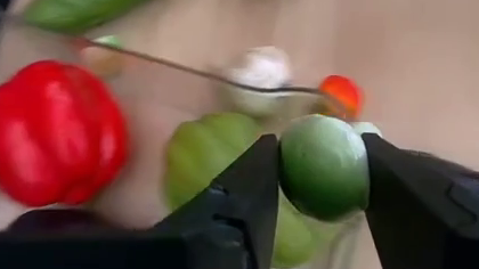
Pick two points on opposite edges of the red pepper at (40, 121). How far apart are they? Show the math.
Physical size ~ 8.4 cm
Edges: (9, 78), (93, 195)
Apparent size = sqrt((93 - 9)**2 + (195 - 78)**2) = 144 px
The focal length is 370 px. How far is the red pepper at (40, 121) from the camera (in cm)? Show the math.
Distance = focal length * physical size / apparent size = 370 * 8.4 / 144 = 21.6 cm
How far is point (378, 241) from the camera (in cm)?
9.2
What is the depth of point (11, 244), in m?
0.036
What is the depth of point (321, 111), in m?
0.243
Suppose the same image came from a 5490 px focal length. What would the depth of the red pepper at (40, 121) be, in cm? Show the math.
Distance = focal length * physical size / apparent size = 5490 * 8.4 / 144 = 320.2 cm
